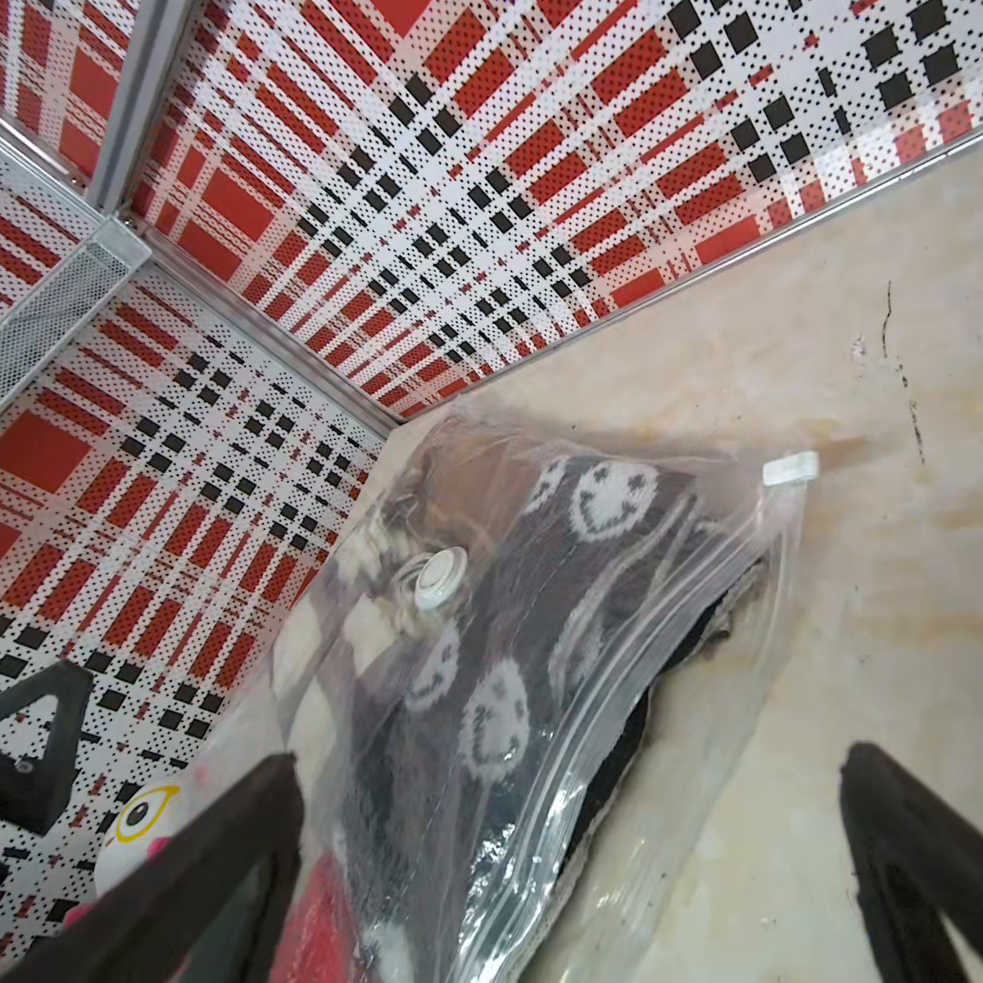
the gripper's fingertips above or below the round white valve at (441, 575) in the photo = below
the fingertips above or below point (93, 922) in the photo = above
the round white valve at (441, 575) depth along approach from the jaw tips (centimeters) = 30
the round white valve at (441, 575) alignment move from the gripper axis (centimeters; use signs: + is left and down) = (+10, +17)
